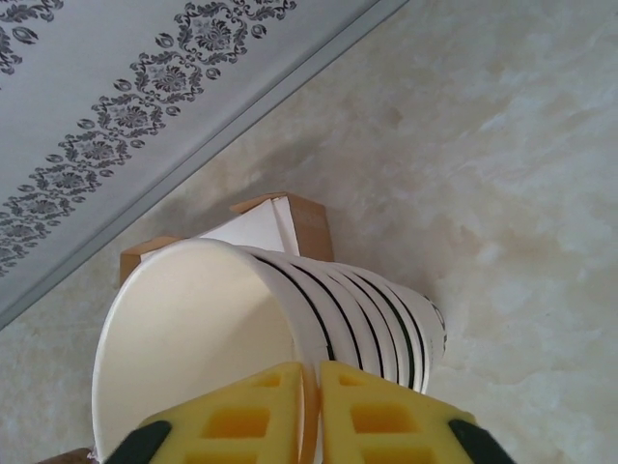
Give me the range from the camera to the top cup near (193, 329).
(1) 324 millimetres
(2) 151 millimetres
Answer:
(2) 151 millimetres
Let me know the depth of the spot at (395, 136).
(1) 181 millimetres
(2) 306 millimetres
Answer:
(2) 306 millimetres
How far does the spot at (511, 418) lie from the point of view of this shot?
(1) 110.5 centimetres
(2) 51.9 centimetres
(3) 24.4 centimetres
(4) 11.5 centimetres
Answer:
(3) 24.4 centimetres
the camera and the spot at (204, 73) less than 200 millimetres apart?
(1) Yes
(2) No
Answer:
(2) No
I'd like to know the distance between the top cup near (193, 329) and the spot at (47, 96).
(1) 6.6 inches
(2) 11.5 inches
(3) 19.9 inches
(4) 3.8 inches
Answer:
(2) 11.5 inches
